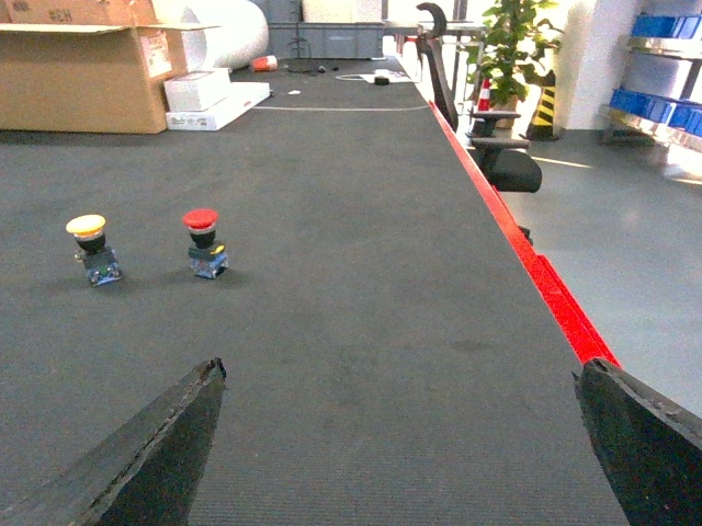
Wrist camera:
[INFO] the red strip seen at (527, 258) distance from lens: 60.1 centimeters
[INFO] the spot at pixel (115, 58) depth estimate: 105.3 centimeters
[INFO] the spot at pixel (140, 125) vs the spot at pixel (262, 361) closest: the spot at pixel (262, 361)
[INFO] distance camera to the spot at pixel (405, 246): 63.1 centimeters
